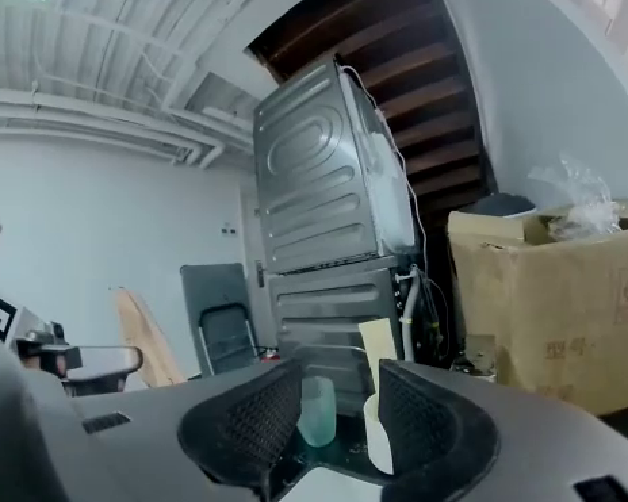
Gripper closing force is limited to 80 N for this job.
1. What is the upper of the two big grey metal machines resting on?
It is stacked on top of another grey metal machine.
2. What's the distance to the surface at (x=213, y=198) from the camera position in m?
2.18 meters
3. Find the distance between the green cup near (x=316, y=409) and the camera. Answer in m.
0.27 meters
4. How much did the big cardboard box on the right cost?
Can't tell from the photo.
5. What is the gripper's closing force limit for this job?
The gripper's closing force is limited to 80 N.
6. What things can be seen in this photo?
Two stacked metal machines, a cardboard box, clear plastic wrap, a pale green cup, a folded chair-like object, ceiling pipes and gripper jaws.
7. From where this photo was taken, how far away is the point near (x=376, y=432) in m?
0.20 meters
